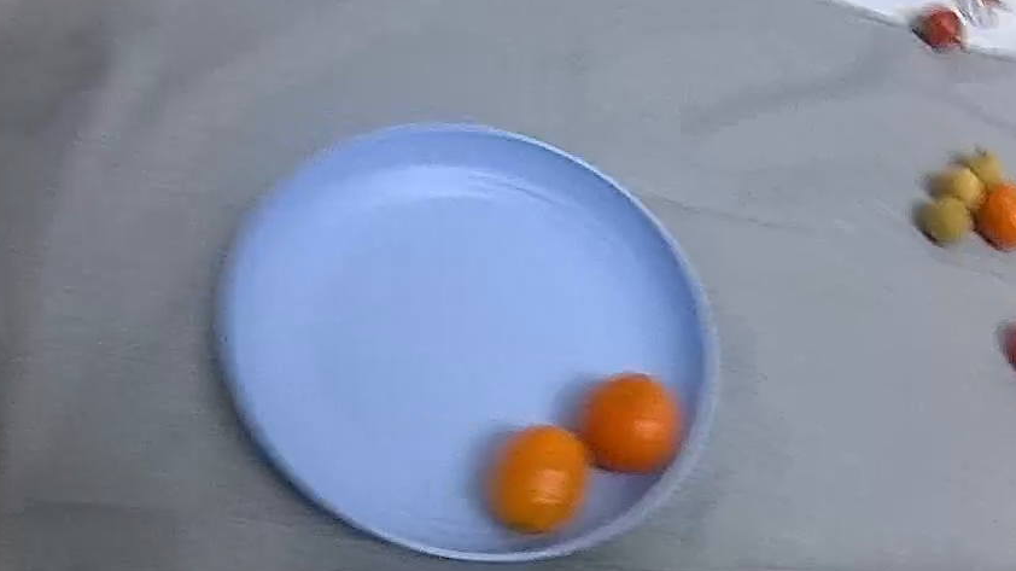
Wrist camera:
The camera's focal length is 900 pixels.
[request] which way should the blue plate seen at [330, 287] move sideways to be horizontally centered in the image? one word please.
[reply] right
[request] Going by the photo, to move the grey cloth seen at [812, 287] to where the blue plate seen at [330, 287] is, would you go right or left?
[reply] left
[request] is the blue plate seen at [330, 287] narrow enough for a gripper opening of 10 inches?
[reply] yes
